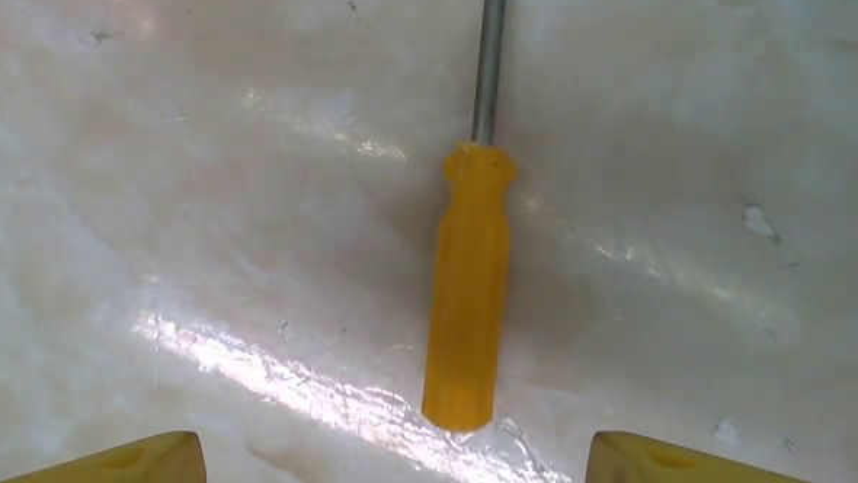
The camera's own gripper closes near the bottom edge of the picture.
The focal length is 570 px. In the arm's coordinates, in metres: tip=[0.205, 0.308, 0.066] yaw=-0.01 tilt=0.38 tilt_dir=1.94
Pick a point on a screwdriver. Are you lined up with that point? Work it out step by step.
Screwdriver: at (468, 326)
Going straight down, the gripper lands at: (422, 371)
Gap right in the image ≈ 0.012 m
Gap up in the image ≈ 0.012 m
Image right, in the arm's axes = (cos(yaw), sin(yaw)) = (cos(-0.01), sin(-0.01)) = (1.000, -0.010)
Image up, in the arm's axes = (-sin(yaw), cos(yaw)) = (0.010, 1.000)
Move = gap right × image right + gap up × image up = 0.012 × (1.000, -0.010) + 0.012 × (0.010, 1.000) = (0.012, 0.012) m
Goal = tip + move = (0.205, 0.308) + (0.012, 0.012) = (0.217, 0.320) m
Distance to move = √(0.012² + 0.012²) = 0.017 m
Lined up (within 0.02 m)? 0.017 < 0.02, so yes
